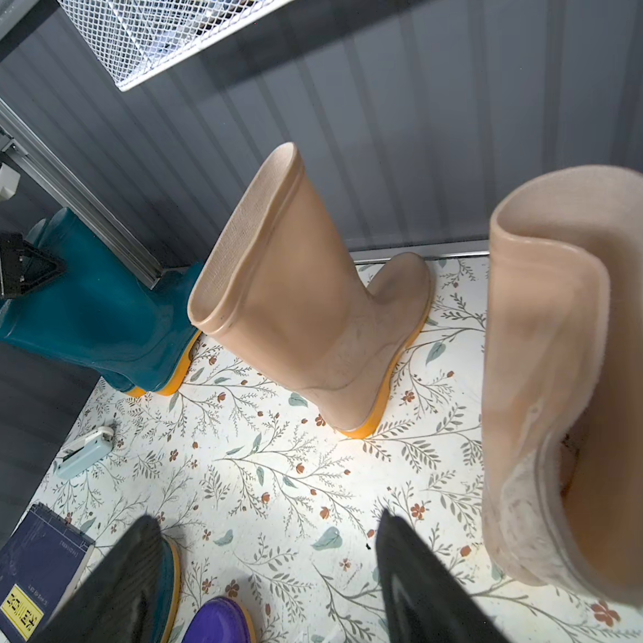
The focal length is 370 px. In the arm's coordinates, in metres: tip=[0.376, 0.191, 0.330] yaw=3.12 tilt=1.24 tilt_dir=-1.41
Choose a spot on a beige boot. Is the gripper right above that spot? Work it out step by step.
Beige boot: pixel (575, 374)
Going straight down, the gripper lands at: (454, 638)
Offset right in the image: about 0.094 m
Offset up in the image: about 0.055 m
Image right, in the arm's axes = (cos(yaw), sin(yaw)) = (cos(3.12), sin(3.12)) = (-1.000, 0.022)
Image up, in the arm's axes = (-sin(yaw), cos(yaw)) = (-0.022, -1.000)
Move = offset right * image right + offset up * image up = 0.094 * (-1.000, 0.022) + 0.055 * (-0.022, -1.000) = (-0.095, -0.053) m
New position = tip + move = (0.376, 0.191) + (-0.095, -0.053) = (0.281, 0.138) m
Distance to move = sqrt((-0.095)^2 + (-0.053)^2) = 0.109 m
Lined up (within 0.02 m)? 0.109 >= 0.02, so no
